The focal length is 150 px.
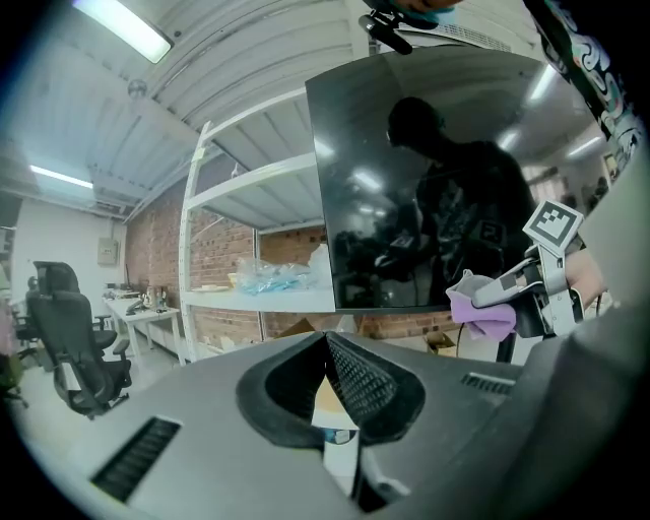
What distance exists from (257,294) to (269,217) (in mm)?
631

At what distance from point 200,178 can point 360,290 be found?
236.6cm

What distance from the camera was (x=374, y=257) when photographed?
291 millimetres

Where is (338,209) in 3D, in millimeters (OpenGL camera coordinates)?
(29, 104, -313)

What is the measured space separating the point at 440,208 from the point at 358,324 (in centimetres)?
45.9

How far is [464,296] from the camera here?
0.193 meters

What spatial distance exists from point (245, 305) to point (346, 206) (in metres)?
0.412

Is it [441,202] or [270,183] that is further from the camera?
[270,183]

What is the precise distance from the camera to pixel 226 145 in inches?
27.94

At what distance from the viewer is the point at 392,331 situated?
0.963 m

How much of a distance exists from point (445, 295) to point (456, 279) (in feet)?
0.115

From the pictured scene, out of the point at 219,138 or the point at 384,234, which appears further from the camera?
the point at 219,138

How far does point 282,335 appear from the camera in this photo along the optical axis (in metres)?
0.574

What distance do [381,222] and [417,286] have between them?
14.1cm

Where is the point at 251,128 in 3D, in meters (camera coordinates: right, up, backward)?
(-0.399, 0.712, -0.634)

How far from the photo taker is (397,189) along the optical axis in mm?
265

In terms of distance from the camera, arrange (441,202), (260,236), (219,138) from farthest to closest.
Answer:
(260,236) > (219,138) > (441,202)

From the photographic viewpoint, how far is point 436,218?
0.241 metres

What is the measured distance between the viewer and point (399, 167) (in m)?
0.259

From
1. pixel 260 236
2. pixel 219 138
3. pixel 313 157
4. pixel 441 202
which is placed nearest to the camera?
pixel 441 202

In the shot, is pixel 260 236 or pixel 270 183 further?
pixel 260 236

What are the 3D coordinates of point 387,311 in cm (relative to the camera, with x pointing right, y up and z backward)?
(12.4, -10.3, -28.2)

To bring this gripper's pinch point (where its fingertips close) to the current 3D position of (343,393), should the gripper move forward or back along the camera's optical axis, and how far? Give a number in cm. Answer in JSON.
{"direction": "back", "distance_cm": 2.7}

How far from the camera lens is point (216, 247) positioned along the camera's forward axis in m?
1.332

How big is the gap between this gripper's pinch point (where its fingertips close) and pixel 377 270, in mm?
205

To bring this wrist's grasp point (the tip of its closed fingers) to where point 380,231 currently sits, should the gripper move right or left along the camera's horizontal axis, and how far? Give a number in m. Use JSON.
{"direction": "right", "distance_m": 0.099}

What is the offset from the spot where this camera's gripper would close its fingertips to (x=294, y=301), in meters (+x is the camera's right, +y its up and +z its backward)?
(-0.089, -0.057, -0.278)
